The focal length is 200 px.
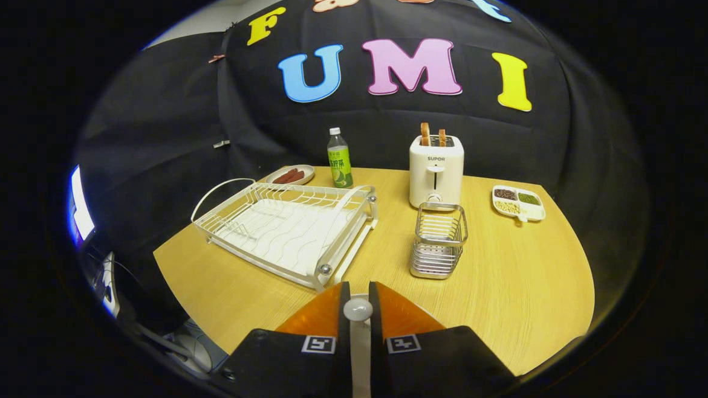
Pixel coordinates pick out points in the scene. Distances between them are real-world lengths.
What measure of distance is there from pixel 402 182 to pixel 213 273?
0.60 metres

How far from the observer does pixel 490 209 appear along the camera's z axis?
1.355 ft

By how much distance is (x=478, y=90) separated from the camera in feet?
1.61

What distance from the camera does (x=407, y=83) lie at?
0.56m

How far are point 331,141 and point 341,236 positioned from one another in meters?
0.34

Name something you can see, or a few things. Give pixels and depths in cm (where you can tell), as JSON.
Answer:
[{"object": "white wire dish rack", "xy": [286, 227]}, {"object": "white toaster", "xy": [435, 171], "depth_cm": 36.6}, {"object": "white spoon", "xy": [357, 309]}, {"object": "green-labelled bottle", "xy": [339, 159], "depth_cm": 53.6}, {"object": "metal wire basket", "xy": [439, 240]}, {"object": "wooden table", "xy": [513, 293], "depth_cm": 19.6}]

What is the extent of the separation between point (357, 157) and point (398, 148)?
179 millimetres

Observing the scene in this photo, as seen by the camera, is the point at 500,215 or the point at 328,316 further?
the point at 500,215

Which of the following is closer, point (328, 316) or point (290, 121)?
point (328, 316)

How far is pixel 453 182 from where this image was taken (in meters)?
0.39

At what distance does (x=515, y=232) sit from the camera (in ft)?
1.05

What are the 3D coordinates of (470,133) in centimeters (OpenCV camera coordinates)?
(42.1, -27.9, 59.9)

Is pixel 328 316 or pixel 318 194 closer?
pixel 328 316

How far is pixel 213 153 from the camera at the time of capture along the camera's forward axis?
884mm

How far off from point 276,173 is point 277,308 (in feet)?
2.06

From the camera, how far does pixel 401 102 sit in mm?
619

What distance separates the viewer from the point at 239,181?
1.06m

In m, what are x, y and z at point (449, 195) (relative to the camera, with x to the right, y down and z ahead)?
(0.211, -0.009, 0.404)
